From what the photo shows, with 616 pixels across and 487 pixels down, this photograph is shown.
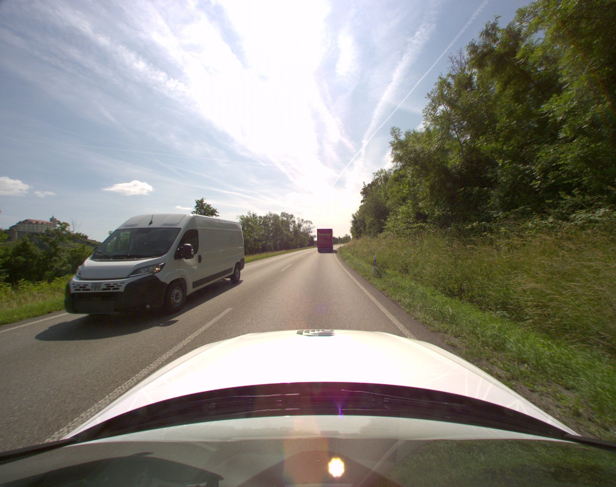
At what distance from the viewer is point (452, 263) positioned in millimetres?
7608

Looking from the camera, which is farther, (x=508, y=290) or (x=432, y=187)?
(x=432, y=187)

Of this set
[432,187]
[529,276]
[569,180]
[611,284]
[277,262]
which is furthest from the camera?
[277,262]

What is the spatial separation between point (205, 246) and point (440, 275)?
7.55 m

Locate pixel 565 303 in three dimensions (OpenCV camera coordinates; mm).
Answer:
(4161, 990, 3782)

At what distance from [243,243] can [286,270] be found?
4.02 meters

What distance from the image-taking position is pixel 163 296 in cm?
561

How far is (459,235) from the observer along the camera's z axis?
8857 mm

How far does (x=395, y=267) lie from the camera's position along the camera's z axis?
12.2 m

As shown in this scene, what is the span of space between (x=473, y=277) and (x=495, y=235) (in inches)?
101

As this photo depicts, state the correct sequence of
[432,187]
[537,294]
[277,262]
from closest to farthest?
[537,294]
[432,187]
[277,262]

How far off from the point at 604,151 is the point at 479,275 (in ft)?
13.9

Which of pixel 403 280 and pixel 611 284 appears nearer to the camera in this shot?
pixel 611 284

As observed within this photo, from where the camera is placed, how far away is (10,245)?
55.2 feet

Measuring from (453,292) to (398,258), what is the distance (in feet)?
20.2

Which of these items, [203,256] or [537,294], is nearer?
[537,294]

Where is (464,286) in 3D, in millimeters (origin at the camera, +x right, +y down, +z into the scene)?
(4231, 1217, 6431)

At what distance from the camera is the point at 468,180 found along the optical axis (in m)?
11.8

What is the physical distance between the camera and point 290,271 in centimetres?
1272

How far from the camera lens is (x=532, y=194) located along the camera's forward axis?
752cm

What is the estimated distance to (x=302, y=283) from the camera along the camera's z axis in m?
8.96

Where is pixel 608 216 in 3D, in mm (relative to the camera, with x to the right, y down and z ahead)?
(6088, -517, 4732)

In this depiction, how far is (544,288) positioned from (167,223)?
9.36m
